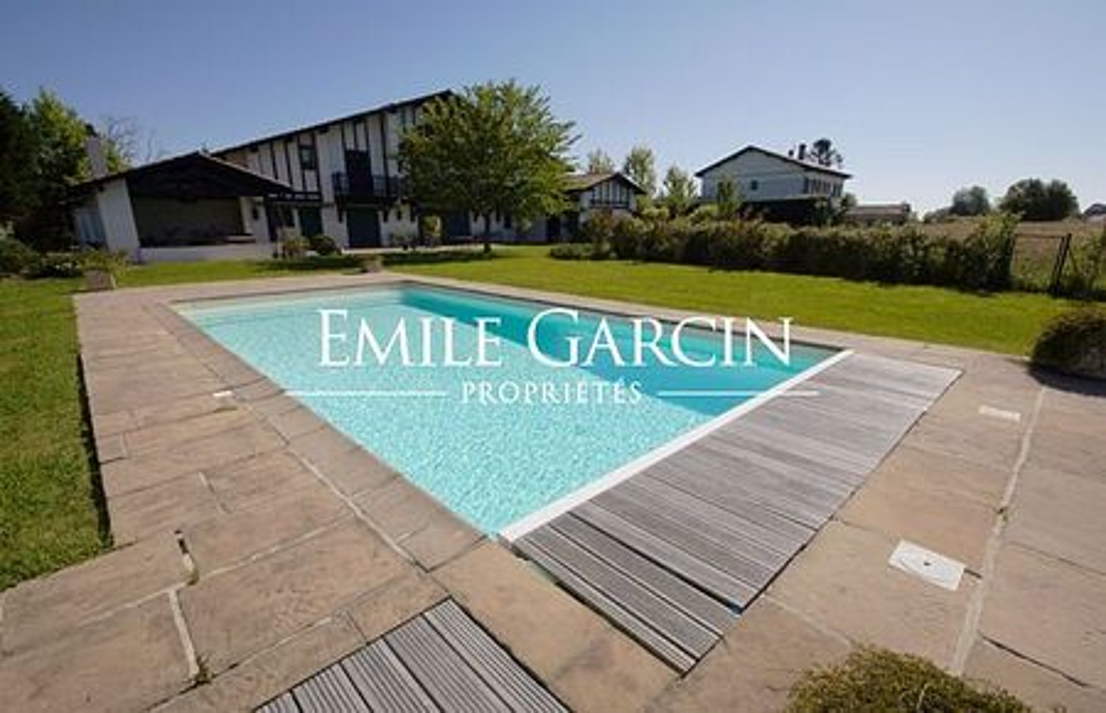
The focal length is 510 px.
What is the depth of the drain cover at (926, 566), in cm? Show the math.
Edge pixels: (892, 550), (962, 579)
Actual size ≈ 39.4 cm
Apparent size = sqrt((962 - 892)^2 + (579 - 550)^2) = 76 px
Depth = focal length * actual size / apparent size = 510 * 39.4 / 76 = 264.4 cm
